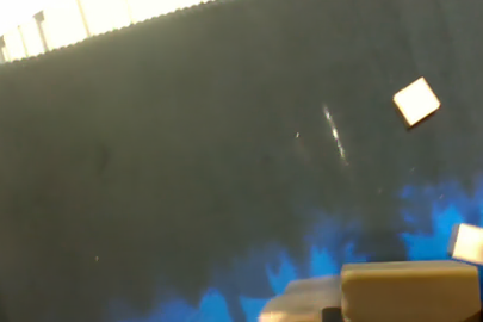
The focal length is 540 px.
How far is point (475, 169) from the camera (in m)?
0.506
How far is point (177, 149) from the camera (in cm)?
51.7
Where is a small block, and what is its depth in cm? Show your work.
Pixel: (416, 100)
Edge pixels: (401, 111), (432, 91)
Span in pixels = √((432 - 401)² + (111 - 91)²) = 37 px
Actual span ≈ 3.2 cm
Distance = focal length × actual span / span in pixels = 540 × 3.2 / 37 = 46.7 cm
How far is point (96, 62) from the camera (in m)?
0.521
